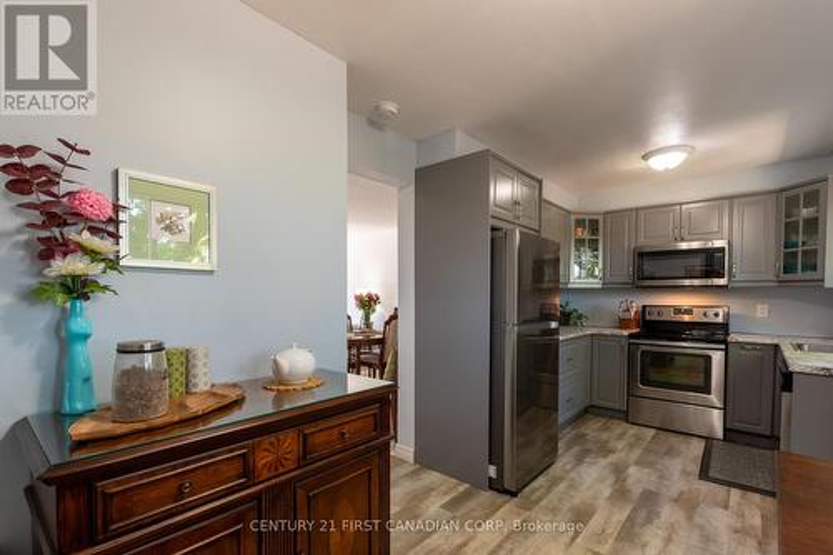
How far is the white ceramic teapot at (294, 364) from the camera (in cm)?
143.8
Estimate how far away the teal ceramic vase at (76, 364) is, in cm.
110.4
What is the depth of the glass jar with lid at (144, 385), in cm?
103.4
